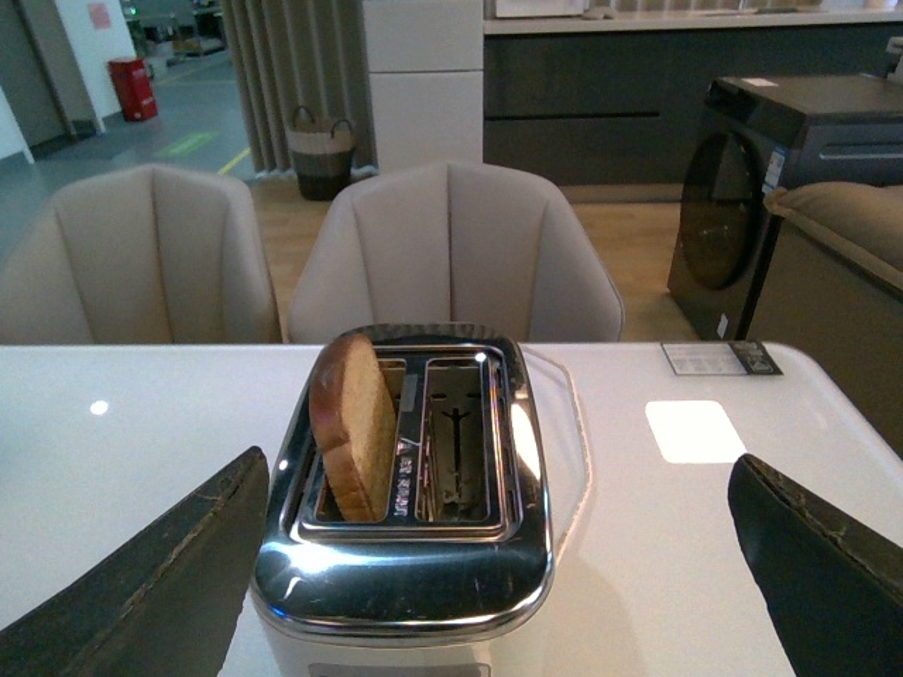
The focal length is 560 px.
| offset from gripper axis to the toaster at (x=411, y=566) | 1 inch to the left and 6 inches down |
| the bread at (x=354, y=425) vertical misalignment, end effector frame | 5 inches down |
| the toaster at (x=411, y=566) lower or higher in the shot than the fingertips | lower |
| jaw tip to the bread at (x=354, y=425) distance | 9 inches |
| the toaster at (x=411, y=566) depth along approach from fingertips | 4 inches |
